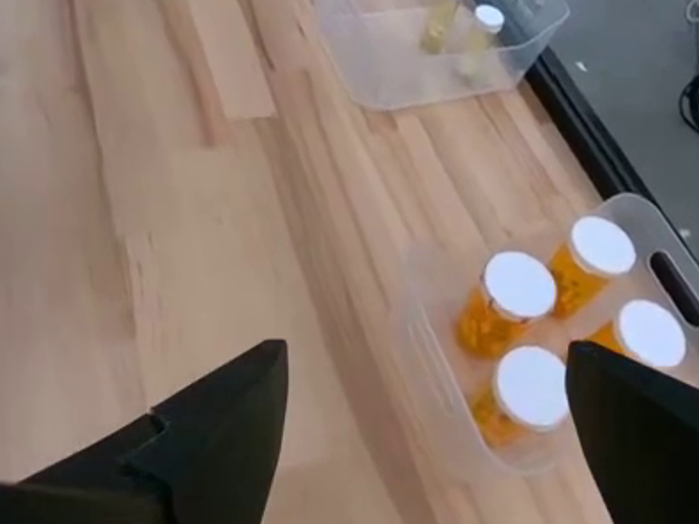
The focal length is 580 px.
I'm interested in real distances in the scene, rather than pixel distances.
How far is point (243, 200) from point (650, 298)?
0.988 feet

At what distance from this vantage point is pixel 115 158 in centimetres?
42.1

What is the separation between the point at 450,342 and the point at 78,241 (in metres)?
0.255

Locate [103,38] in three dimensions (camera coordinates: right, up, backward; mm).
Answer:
(-201, 184, -482)

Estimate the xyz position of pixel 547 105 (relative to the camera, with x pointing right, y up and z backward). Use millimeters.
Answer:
(189, 149, -536)

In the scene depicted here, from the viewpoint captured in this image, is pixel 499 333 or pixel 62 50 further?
pixel 62 50

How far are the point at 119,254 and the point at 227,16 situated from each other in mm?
260

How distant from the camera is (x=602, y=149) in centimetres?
49.9

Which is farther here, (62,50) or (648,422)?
(62,50)

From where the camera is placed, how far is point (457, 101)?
521mm

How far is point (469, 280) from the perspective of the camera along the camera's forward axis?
1.382ft

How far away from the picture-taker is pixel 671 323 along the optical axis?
0.344 m

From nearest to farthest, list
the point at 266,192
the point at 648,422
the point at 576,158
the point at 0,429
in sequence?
the point at 648,422
the point at 0,429
the point at 266,192
the point at 576,158

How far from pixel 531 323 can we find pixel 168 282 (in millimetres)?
229

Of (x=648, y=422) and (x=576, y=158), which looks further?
(x=576, y=158)

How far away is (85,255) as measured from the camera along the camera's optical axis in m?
0.378

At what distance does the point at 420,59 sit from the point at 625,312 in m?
0.250

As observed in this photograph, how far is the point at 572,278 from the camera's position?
38.0 cm

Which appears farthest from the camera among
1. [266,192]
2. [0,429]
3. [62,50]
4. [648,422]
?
[62,50]

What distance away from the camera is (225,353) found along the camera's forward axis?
0.361 m

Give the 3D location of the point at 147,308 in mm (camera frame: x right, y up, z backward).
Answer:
(-126, -29, -367)

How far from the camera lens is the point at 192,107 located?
0.459 meters

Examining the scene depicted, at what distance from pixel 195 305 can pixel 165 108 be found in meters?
0.173
